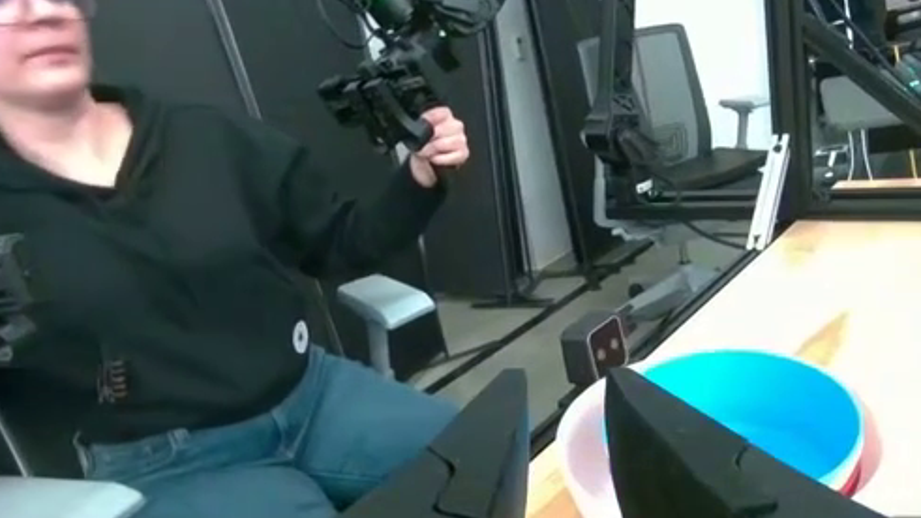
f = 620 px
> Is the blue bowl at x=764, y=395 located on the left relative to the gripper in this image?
No
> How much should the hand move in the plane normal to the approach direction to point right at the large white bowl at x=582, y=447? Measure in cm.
2.4 right, then 13.5 down
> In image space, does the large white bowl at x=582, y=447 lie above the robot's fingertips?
No
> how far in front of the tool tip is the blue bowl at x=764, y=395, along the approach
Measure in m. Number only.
0.198
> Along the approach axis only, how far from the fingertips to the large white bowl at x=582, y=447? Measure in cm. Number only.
17.6
